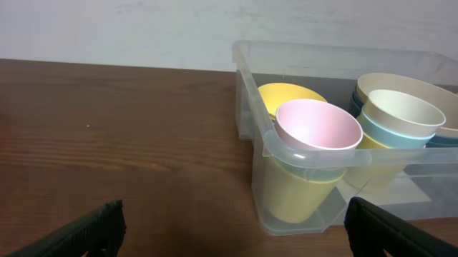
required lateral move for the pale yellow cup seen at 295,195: Right
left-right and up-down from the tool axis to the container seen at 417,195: 20.1 cm right, then 10.1 cm down
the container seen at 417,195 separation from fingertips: 25.5 cm
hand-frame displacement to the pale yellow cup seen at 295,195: 6.0 cm right, then 7.7 cm down, then 9.5 cm forward
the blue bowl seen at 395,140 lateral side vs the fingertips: Right
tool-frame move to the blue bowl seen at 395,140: 17.6 cm right, then 4.7 cm down, then 14.5 cm forward
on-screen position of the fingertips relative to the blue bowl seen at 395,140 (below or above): Below
